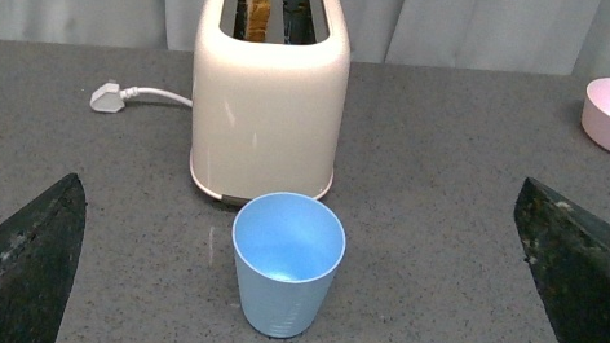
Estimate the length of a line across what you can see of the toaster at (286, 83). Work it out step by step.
Actual size ≈ 12.3 cm
Edge pixels: (194, 80), (345, 86)
Apparent size = √((345 − 194)² + (86 − 80)²) = 151 px
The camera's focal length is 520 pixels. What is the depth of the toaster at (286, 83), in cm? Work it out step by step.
Distance = focal length × actual size ÷ apparent size = 520 × 12.3 ÷ 151 = 42.4 cm
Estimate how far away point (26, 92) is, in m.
0.62
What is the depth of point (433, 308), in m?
0.41
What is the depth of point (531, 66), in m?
0.72
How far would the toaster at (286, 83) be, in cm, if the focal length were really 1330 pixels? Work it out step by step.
Distance = focal length × actual size ÷ apparent size = 1330 × 12.3 ÷ 151 = 108.3 cm
